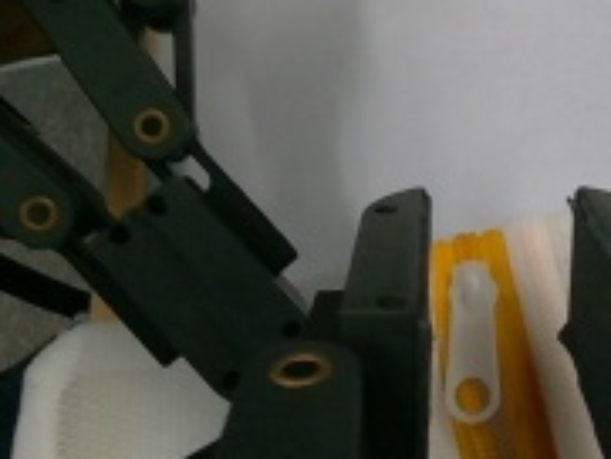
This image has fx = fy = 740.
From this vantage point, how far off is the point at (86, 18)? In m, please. Approximately 0.113 m
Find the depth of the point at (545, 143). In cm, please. Approximately 14.3 cm
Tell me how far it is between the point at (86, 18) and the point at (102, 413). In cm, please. Approximately 7.2 cm
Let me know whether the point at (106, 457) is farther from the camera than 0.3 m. No
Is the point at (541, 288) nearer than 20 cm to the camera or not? Yes
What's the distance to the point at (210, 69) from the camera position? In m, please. Approximately 0.180 m
